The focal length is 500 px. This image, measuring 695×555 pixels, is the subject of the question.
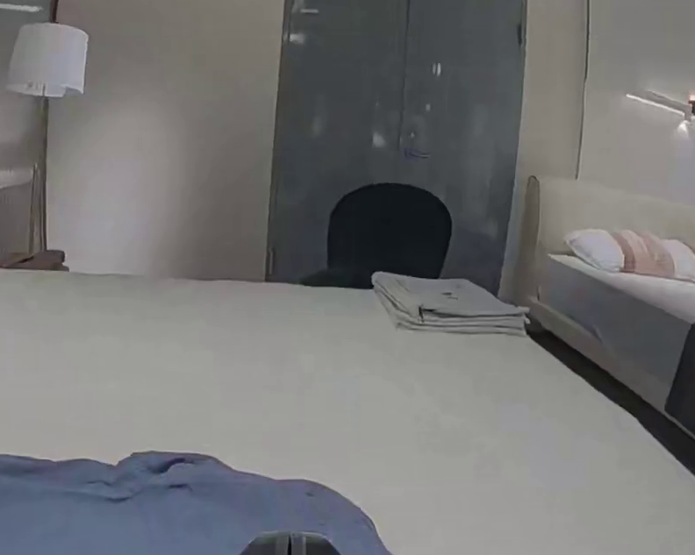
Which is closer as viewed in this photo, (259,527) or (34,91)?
(259,527)

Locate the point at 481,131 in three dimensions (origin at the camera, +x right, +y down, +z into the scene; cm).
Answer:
(80.5, -88.1, 286.6)

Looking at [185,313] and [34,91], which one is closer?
[185,313]

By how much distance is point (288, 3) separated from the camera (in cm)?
258.5

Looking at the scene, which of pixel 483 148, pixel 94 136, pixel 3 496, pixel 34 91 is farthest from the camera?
pixel 483 148

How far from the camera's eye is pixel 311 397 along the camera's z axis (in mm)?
653

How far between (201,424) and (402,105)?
257.3 cm

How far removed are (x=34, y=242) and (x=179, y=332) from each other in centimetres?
224.6

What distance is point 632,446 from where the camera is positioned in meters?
0.590

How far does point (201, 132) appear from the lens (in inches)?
105.37

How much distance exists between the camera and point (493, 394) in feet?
2.393

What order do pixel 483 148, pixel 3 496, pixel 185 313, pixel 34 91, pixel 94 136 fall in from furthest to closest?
pixel 483 148
pixel 94 136
pixel 34 91
pixel 185 313
pixel 3 496

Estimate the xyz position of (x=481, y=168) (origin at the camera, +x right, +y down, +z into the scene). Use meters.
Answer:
(0.809, -0.660, 2.919)

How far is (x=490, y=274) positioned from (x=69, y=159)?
2.659 metres

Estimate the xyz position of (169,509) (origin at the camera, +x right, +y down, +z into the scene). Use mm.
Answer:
(-149, 196, 373)

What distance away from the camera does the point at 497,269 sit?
307.9 cm

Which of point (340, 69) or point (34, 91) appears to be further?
point (340, 69)

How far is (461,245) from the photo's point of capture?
3015 millimetres

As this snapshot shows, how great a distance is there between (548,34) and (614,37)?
51.1cm

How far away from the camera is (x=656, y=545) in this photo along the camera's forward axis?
388 millimetres

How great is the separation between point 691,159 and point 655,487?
11.368ft

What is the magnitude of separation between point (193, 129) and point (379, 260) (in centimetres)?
144.6

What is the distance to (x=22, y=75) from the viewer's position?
5.772 ft
